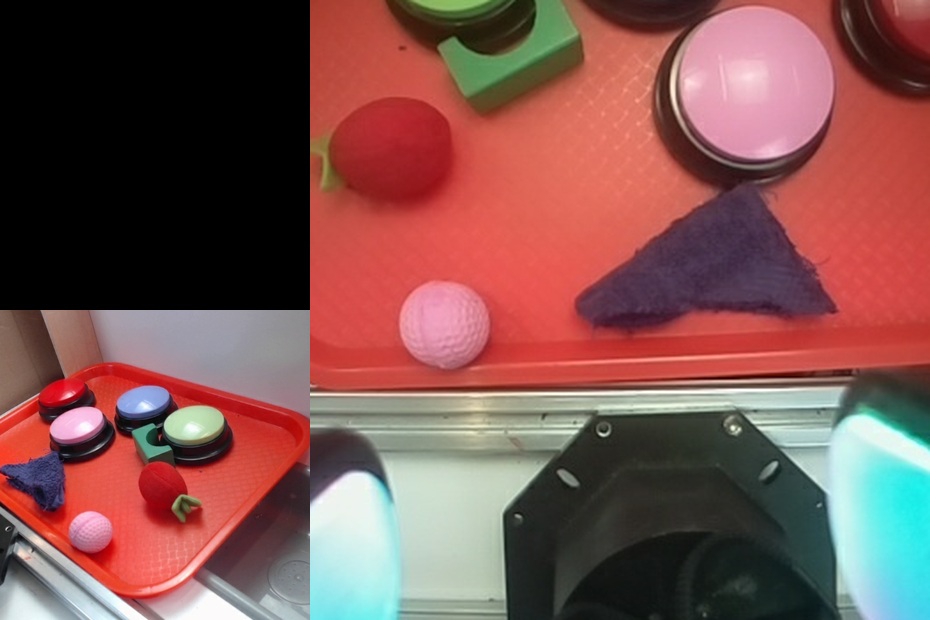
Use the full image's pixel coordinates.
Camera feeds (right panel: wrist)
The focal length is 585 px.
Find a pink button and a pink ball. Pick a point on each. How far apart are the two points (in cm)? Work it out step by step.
Pink button: pixel (752, 89), depth: about 26.4 cm
Pink ball: pixel (444, 322), depth: about 25.8 cm
Gap in the image plane: about 17.4 cm
Depth gap = 26.4 - 25.8 = 0.6 cm
Straight-line distance = sqrt(gap in the image plane^2 + depth gap^2) = sqrt(17.4^2 + 0.6^2) = 17.4 cm
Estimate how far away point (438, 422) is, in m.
0.281
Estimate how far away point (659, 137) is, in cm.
29.3
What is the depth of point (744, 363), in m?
0.275
